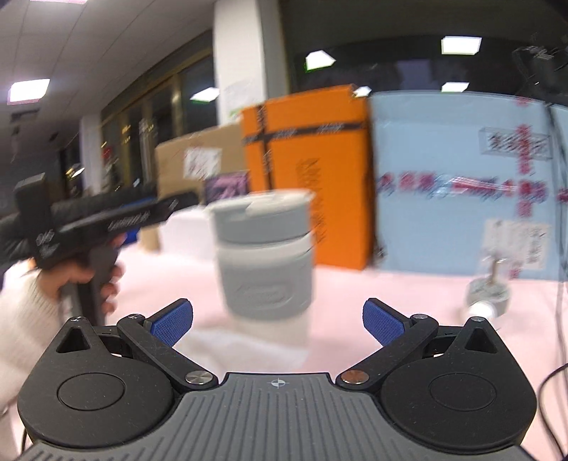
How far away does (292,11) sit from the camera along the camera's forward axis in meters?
1.91

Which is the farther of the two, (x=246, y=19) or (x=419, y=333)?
(x=246, y=19)

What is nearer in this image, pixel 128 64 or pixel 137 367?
pixel 137 367

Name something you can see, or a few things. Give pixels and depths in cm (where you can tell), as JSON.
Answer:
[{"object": "orange box", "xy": [319, 170], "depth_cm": 38.4}, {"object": "pink desk", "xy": [390, 301]}, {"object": "grey-lidded container", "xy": [264, 255]}]

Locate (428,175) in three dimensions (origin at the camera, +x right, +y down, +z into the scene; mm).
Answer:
(209, -87, 321)

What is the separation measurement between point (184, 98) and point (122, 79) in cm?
132.4

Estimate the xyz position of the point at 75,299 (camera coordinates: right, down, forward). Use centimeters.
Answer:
(-16.8, 5.2, 16.9)

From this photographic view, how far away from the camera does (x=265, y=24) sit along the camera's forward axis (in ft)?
5.42

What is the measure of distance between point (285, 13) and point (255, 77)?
0.98m

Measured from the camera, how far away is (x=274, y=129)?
39.8 cm

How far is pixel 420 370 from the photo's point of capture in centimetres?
5.4

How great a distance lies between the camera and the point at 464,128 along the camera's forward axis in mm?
275

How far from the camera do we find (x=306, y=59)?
2103mm

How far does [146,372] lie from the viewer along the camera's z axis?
5.4 centimetres

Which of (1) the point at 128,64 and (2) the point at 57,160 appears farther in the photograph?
(2) the point at 57,160

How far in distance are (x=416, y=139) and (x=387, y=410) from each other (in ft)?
1.20

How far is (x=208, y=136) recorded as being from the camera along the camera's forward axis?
1.881ft

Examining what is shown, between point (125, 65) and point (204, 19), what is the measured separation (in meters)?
1.36
